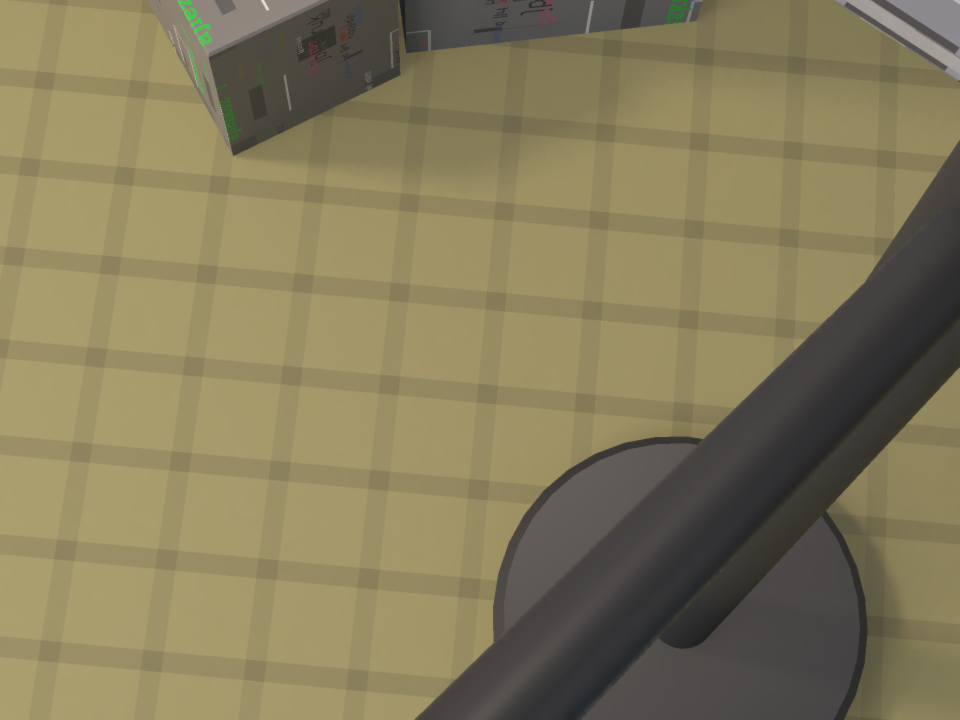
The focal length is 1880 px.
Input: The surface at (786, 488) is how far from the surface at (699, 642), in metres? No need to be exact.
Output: 0.35 m
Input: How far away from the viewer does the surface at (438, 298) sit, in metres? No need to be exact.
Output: 0.60 m
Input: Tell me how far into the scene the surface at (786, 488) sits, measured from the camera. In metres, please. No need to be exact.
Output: 0.21 m
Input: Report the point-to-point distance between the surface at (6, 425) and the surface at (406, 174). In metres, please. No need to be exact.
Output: 0.15 m
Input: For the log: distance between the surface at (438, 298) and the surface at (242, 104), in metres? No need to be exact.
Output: 0.09 m
